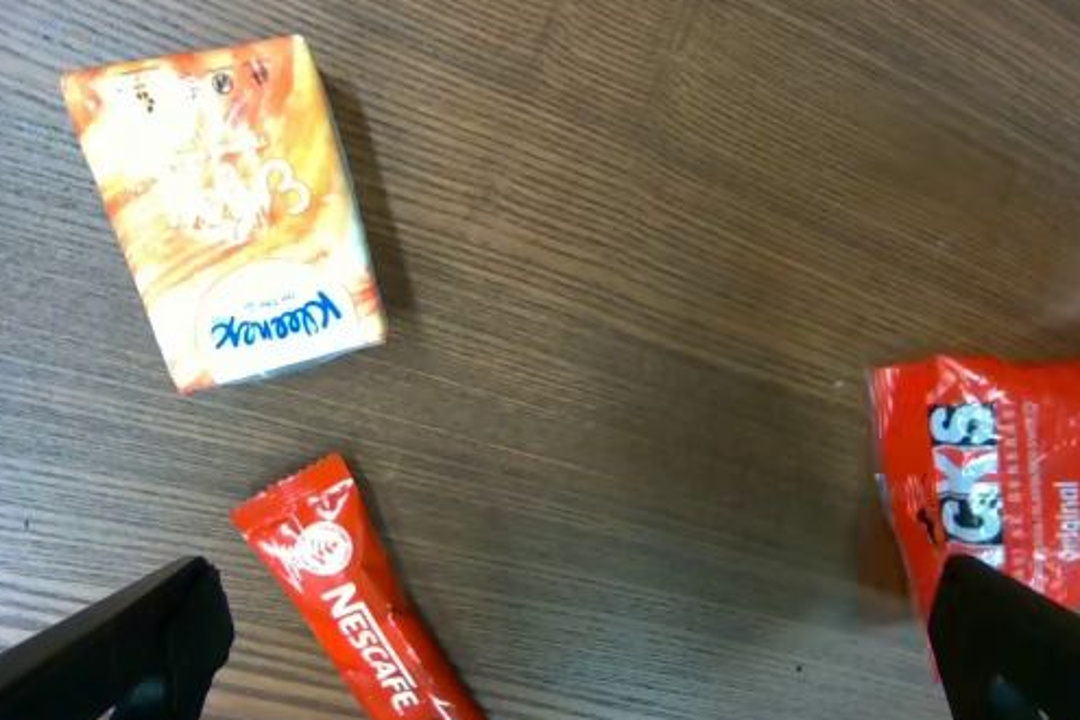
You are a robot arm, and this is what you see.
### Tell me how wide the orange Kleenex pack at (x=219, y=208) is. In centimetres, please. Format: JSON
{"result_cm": 5.2}

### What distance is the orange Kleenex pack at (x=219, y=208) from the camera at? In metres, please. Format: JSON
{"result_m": 0.160}

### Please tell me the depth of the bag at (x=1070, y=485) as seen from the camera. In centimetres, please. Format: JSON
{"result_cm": 22.3}

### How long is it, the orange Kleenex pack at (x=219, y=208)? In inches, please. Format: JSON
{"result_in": 2.9}

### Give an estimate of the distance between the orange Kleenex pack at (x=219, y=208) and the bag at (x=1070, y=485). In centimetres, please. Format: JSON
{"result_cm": 25.7}

